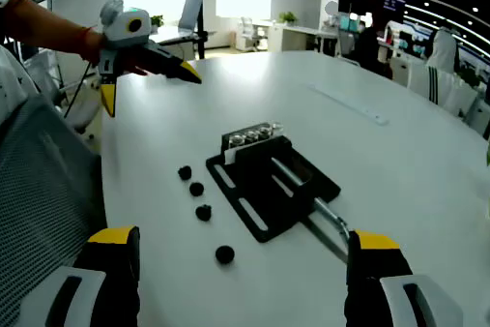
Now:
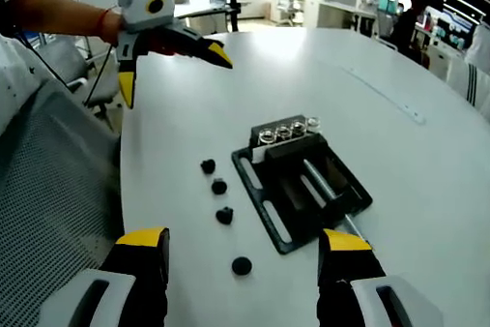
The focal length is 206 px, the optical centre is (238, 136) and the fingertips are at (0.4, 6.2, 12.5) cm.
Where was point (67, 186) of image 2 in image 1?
[51, 192]
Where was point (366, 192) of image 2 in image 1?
[333, 182]
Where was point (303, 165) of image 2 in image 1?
[272, 164]
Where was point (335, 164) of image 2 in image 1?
[301, 162]
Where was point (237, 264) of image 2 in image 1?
[220, 252]
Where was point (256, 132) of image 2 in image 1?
[226, 138]
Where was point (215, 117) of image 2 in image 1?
[188, 129]
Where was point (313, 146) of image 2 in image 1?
[279, 147]
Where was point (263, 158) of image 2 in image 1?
[234, 159]
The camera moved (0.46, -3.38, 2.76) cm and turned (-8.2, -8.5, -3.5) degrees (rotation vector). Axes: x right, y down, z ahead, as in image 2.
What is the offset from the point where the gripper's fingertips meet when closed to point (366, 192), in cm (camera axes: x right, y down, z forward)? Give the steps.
Match in image 1: (333, 182)
Lens distortion: too large to triangulate
Depth by eye: about 22.3 cm
Right of the camera: about 16.6 cm
Down from the camera: about 7.2 cm
From the fingertips = (right, down, depth) - fingertips = (16.6, 7.2, 22.3) - (0.4, 6.2, 12.5) = (16.2, 1.0, 9.8) cm
Between the fingers? no
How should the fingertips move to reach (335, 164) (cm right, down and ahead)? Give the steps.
Match in image 1: (301, 162)
Lens distortion: too large to triangulate
Depth by eye: about 26.1 cm
Right of the camera: about 13.4 cm
Down from the camera: about 4.0 cm
From the fingertips = (right, down, depth) - fingertips = (13.4, 4.0, 26.1) - (0.4, 6.2, 12.5) = (13.0, -2.2, 13.6) cm
Between the fingers? no
